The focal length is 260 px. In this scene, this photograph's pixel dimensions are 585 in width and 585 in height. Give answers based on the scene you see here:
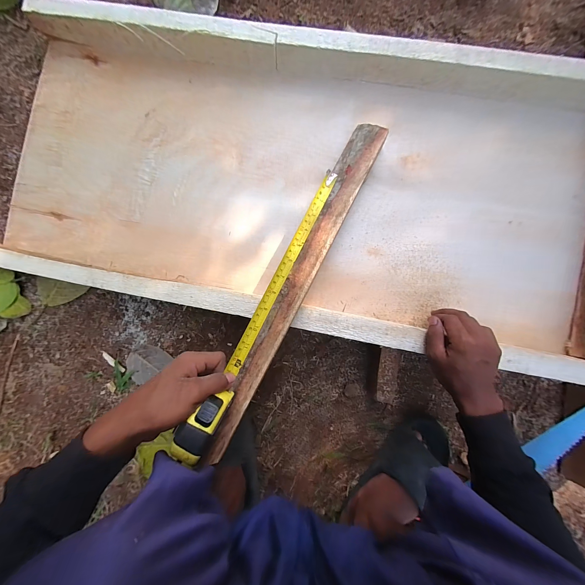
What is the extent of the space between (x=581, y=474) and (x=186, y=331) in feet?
2.642

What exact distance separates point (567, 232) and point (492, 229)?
12.3 cm

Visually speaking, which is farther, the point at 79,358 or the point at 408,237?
the point at 79,358

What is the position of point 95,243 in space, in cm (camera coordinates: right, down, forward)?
(-38.8, -9.7, 50.3)

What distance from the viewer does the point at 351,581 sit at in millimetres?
266

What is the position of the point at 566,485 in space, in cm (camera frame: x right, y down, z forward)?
(56.5, 39.9, 53.0)

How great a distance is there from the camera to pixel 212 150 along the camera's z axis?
0.495 m

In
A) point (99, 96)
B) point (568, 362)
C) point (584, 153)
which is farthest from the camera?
point (99, 96)

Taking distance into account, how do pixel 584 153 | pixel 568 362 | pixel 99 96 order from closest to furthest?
pixel 568 362
pixel 584 153
pixel 99 96

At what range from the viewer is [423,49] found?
0.424 metres

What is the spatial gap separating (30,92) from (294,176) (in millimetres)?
577

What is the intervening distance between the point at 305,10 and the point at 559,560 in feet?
2.881

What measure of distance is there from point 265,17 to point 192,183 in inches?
15.53

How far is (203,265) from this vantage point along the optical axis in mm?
488

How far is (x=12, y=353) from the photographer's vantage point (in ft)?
1.655

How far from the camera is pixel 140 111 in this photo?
1.665 feet

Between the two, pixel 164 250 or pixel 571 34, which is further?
pixel 571 34

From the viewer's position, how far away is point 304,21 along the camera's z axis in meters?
0.535

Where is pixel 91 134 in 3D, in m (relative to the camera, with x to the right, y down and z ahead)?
(-0.397, -0.312, 0.506)

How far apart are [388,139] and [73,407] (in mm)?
803

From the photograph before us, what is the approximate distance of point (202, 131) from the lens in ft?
1.639

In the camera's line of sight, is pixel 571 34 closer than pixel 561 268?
No

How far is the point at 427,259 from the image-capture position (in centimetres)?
45.5
